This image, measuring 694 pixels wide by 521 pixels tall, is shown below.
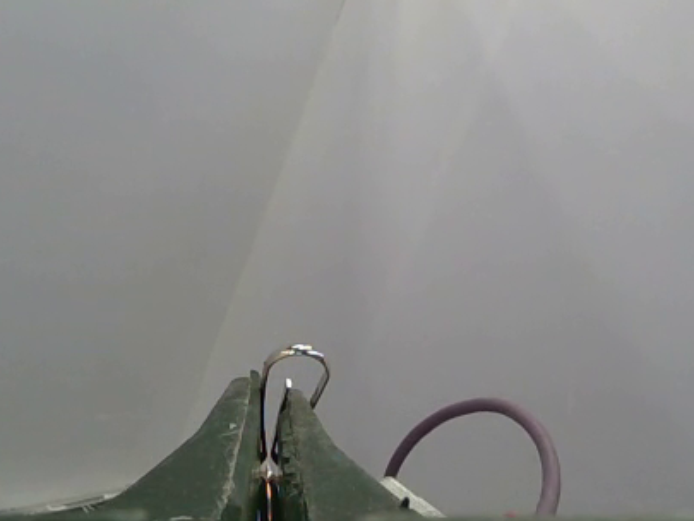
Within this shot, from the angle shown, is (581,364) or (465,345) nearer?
(581,364)

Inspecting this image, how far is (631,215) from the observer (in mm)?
715

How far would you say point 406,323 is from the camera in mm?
836

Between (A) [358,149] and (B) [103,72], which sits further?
(A) [358,149]

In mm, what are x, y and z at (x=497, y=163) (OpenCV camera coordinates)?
(169, -108, 793)

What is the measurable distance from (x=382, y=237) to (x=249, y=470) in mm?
770

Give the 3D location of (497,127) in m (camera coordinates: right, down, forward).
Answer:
(0.169, -0.149, 0.797)

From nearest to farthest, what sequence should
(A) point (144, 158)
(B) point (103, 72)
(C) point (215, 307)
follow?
(B) point (103, 72) < (A) point (144, 158) < (C) point (215, 307)

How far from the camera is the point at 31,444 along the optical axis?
783 mm

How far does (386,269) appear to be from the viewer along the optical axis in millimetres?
858

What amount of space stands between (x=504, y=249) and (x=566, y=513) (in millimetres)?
293

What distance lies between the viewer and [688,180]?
27.21 inches

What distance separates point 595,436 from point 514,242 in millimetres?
224

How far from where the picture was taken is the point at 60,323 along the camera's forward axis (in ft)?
2.51

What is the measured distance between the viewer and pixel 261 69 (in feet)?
2.85

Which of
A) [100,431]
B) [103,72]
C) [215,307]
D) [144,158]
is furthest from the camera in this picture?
[215,307]

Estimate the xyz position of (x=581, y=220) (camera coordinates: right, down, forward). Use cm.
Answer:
(24.5, -4.1, 74.0)

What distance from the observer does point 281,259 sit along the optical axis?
0.94m

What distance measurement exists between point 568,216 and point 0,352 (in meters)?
0.64

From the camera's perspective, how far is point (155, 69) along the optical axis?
744 millimetres

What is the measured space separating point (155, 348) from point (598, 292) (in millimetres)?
563

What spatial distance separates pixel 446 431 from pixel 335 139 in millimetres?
405

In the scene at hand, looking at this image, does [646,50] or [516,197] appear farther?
[516,197]
